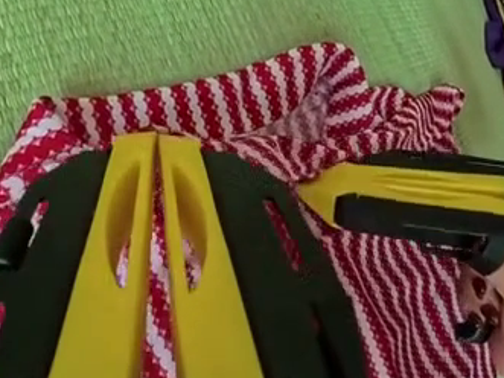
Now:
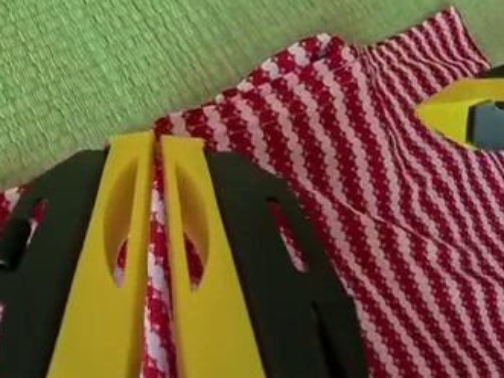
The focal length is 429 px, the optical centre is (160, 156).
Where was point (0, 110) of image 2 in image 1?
[75, 31]
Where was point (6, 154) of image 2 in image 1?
[76, 68]
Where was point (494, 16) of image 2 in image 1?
[447, 66]
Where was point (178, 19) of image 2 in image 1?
out of view
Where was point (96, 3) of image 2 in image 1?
out of view
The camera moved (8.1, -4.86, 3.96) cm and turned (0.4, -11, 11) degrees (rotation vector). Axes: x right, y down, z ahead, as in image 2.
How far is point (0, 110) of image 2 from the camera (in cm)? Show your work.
In image 1: (75, 31)
Lens distortion: too large to triangulate
Estimated depth ≈ 25.6 cm
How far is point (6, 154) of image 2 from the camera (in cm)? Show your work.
In image 1: (76, 68)
Lens distortion: too large to triangulate
Estimated depth ≈ 24.9 cm
